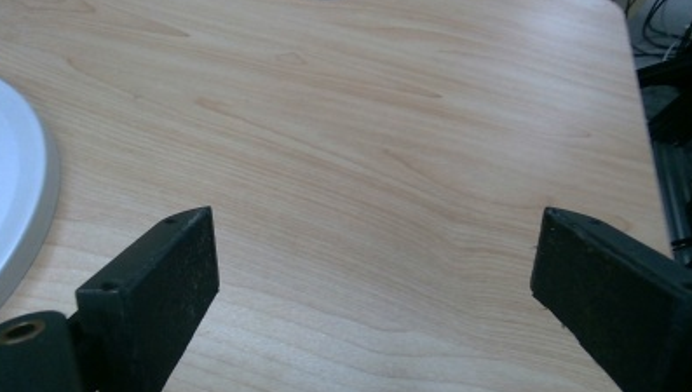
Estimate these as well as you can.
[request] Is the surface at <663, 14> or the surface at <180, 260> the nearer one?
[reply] the surface at <180, 260>
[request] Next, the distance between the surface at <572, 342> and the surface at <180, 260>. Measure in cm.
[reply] 17.6 cm
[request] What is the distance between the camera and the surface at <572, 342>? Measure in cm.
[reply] 17.2 cm
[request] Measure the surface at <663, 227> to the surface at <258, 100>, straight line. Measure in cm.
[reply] 24.3 cm
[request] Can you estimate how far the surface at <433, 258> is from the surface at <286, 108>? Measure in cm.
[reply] 12.3 cm
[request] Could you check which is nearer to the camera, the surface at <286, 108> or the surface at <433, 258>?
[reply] the surface at <433, 258>
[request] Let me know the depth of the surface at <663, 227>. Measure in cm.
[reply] 21.1 cm
